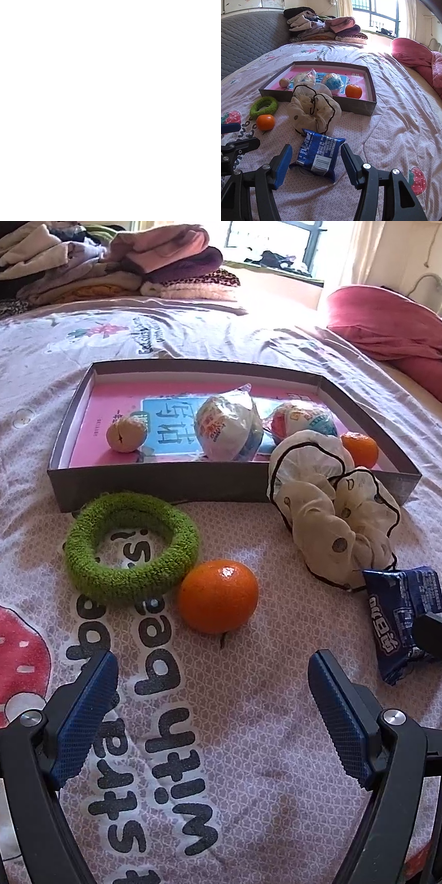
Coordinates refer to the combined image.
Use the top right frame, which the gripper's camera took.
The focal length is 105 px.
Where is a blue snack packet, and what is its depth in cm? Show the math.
Position in the image: (320, 155)
Opposite edges: (299, 147), (336, 159)
Size in pixels = sqrt((336 - 299)**2 + (159 - 147)**2) = 39 px
Physical size ~ 5.3 cm
Distance = focal length * physical size / size in pixels = 105 * 5.3 / 39 = 14.3 cm
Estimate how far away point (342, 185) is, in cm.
12.3
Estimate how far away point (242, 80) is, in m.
0.38
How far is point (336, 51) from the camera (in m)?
0.54
